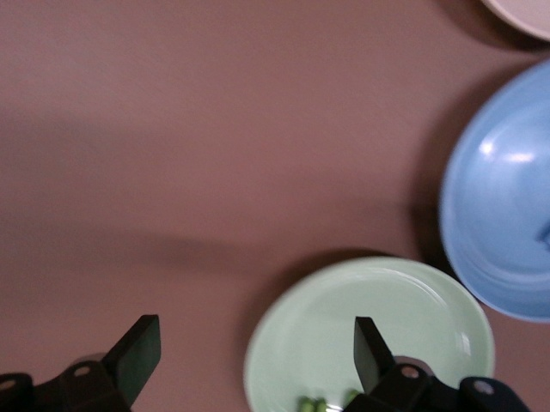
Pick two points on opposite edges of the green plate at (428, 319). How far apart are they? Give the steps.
True size: about 18.2 cm
Edges: (247, 352), (481, 308)
Apparent size = sqrt((481 - 247)^2 + (352 - 308)^2) = 238 px
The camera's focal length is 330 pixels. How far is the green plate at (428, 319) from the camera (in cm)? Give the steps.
Depth = focal length * true size / apparent size = 330 * 18.2 / 238 = 25.2 cm
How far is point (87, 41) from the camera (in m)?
0.223
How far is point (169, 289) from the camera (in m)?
0.266
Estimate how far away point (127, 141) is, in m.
0.239
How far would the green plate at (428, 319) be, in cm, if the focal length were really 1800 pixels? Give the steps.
Depth = focal length * true size / apparent size = 1800 * 18.2 / 238 = 137.6 cm
